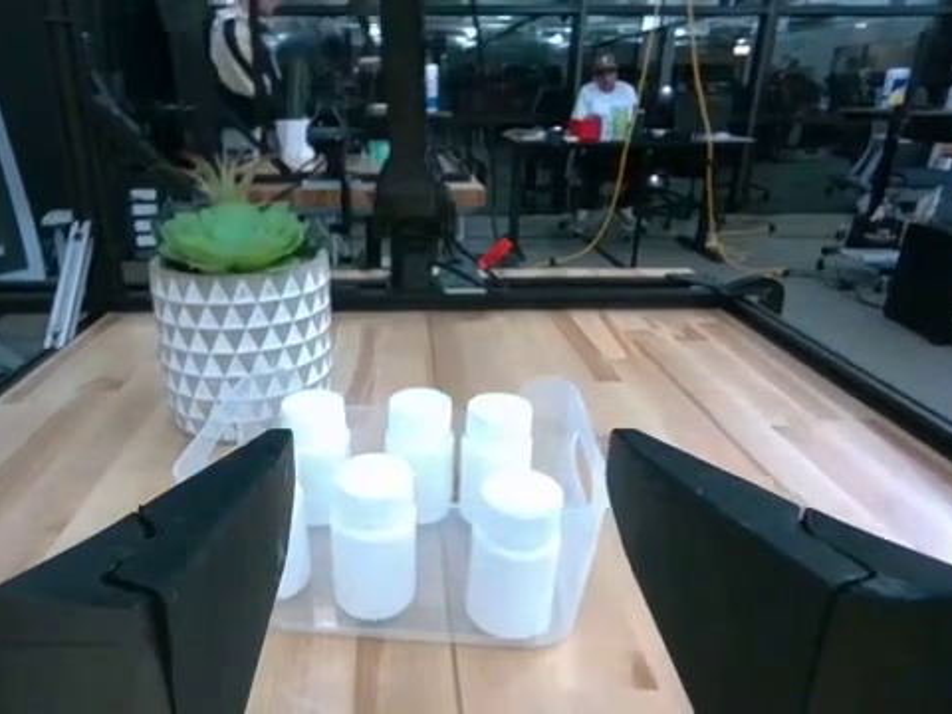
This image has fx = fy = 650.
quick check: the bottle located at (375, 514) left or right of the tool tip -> left
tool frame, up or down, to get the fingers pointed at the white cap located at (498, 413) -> down
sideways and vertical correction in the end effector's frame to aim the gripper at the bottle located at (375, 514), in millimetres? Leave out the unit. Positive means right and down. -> [-23, 95]
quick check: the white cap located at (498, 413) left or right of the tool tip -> right
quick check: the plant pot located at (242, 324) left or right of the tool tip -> left
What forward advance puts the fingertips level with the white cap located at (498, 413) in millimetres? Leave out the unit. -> 205
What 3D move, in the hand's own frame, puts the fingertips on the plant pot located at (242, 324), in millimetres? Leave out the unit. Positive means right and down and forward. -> [-121, 77, 320]
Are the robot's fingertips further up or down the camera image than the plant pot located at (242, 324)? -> down
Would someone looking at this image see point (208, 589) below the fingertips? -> yes
